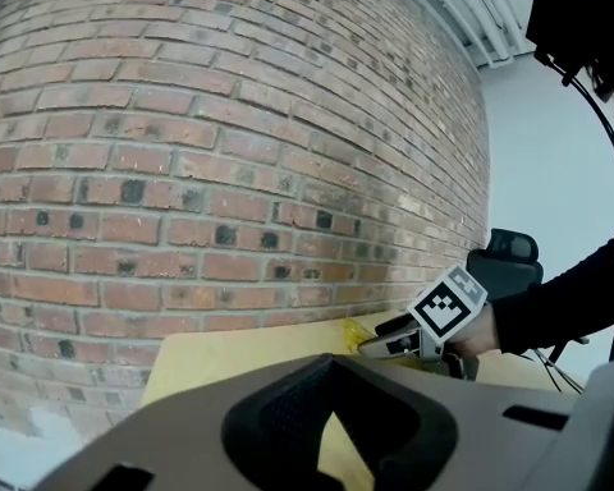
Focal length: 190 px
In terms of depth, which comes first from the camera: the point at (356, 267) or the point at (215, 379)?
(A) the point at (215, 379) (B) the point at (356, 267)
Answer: A
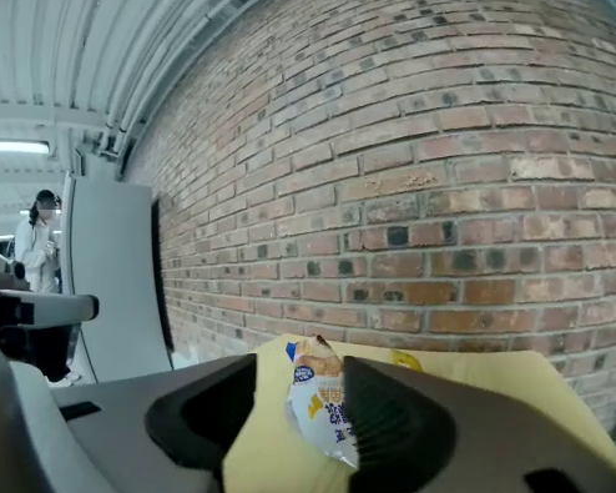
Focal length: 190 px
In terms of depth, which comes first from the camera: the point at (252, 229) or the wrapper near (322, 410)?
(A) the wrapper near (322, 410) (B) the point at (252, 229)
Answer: A
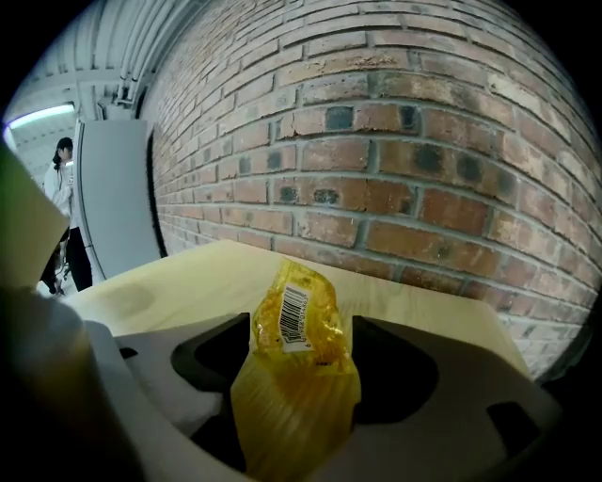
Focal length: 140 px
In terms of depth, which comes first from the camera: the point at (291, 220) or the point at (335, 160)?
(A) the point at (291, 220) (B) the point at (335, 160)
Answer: B
